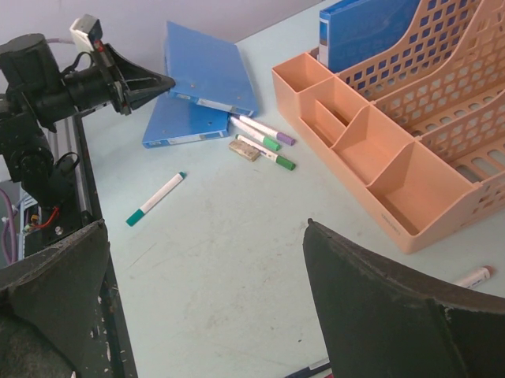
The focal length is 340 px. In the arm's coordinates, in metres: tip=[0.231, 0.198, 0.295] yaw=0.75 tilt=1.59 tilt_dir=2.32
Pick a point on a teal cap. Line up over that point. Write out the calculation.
Teal cap: pixel (137, 216)
Going straight down, the gripper lands at: (277, 369)
Gap right in the picture ≈ -0.191 m
Gap up in the picture ≈ 0.231 m
Picture right, in the arm's axes = (cos(yaw), sin(yaw)) = (cos(0.75), sin(0.75)) = (0.732, 0.682)
Picture up, in the arm's axes = (-sin(yaw), cos(yaw)) = (-0.682, 0.732)
Move = gap right × picture right + gap up × picture up = -0.191 × (0.732, 0.682) + 0.231 × (-0.682, 0.732) = (-0.297, 0.039) m
Target = tip + move = (0.231, 0.198) + (-0.297, 0.039) = (-0.066, 0.237) m
Distance to move = √((-0.297)² + 0.039²) = 0.300 m
Lined up to begin with (within 0.02 m)? 0.300 ≥ 0.02, so no
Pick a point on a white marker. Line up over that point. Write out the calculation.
White marker: pixel (174, 181)
Going straight down, the gripper lands at: (277, 369)
Gap right in the picture ≈ -0.130 m
Gap up in the picture ≈ 0.287 m
Picture right, in the arm's axes = (cos(yaw), sin(yaw)) = (cos(0.75), sin(0.75)) = (0.732, 0.682)
Picture up, in the arm's axes = (-sin(yaw), cos(yaw)) = (-0.682, 0.732)
Move = gap right × picture right + gap up × picture up = -0.130 × (0.732, 0.682) + 0.287 × (-0.682, 0.732) = (-0.291, 0.121) m
Target = tip + move = (0.231, 0.198) + (-0.291, 0.121) = (-0.060, 0.319) m
Distance to move = √((-0.291)² + 0.121²) = 0.315 m
Lined up to begin with (within 0.02 m)? 0.315 ≥ 0.02, so no
